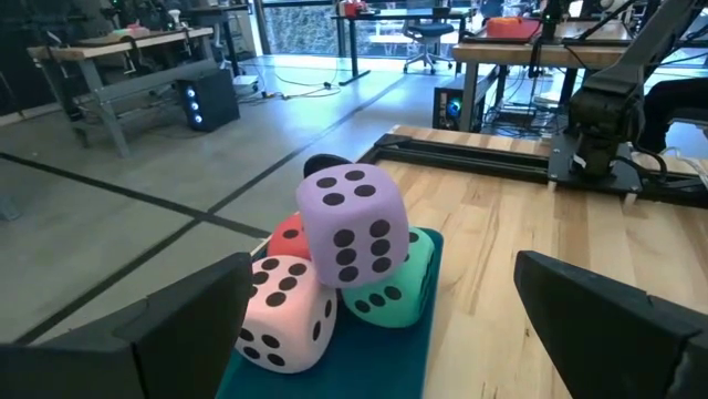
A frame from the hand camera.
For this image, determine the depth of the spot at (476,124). About 220.4 cm.
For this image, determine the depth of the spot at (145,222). About 216.7 cm.
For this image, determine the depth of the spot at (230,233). About 201.5 cm.
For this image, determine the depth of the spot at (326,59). About 520.6 cm.
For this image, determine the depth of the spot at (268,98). About 431.2 cm.
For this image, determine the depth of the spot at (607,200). About 54.1 cm.
